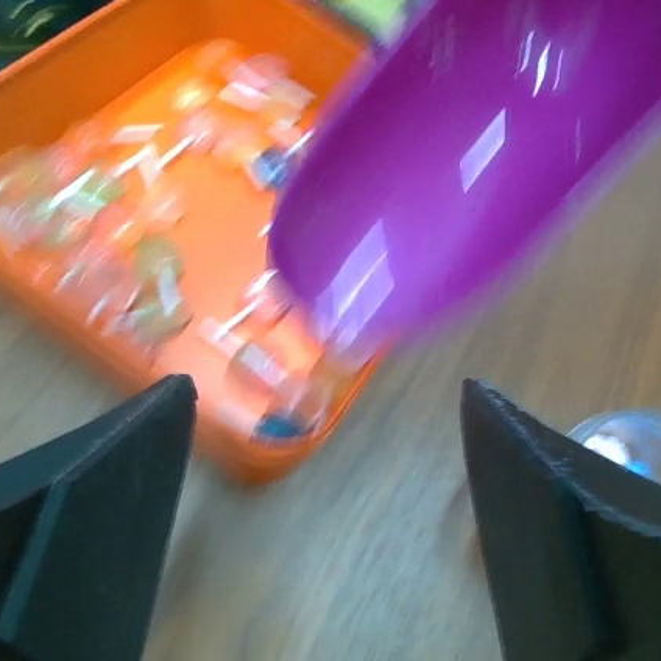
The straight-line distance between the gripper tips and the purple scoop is 98 mm.
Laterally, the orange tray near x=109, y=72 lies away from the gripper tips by 110 mm left.
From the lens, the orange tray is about 286 mm away.
